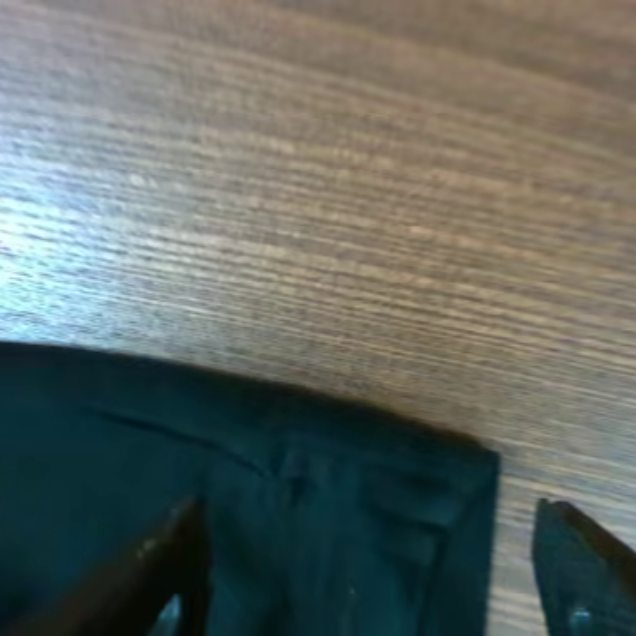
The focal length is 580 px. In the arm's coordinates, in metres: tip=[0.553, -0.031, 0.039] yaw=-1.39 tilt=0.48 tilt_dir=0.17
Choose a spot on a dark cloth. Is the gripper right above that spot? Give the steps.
Dark cloth: pixel (15, 451)
Going straight down, the gripper lands at: (384, 465)
Error right in the image ≈ -0.094 m
Error up in the image ≈ 0.003 m
Image right, in the arm's axes = (cos(yaw), sin(yaw)) = (cos(-1.39), sin(-1.39)) = (0.180, -0.984)
Image up, in the arm's axes = (-sin(yaw), cos(yaw)) = (0.984, 0.180)
Move = error right × image right + error up × image up = -0.094 × (0.180, -0.984) + 0.003 × (0.984, 0.180) = (-0.014, 0.093) m
New position = tip + move = (0.553, -0.031) + (-0.014, 0.093) = (0.539, 0.062) m
Distance to move = √((-0.014)² + 0.093²) = 0.094 m
Lined up (within 0.02 m)? 0.094 ≥ 0.02, so no
